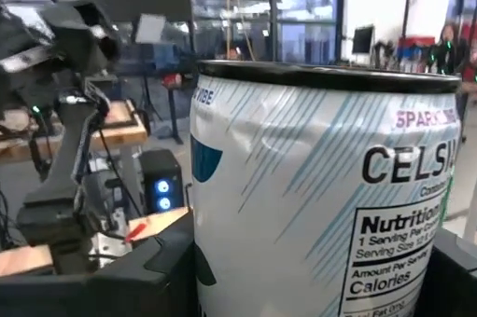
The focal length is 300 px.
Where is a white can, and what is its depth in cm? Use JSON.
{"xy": [326, 142], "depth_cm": 5.5}
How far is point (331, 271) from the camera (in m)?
0.063
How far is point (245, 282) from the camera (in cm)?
6.7
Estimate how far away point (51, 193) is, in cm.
42.8
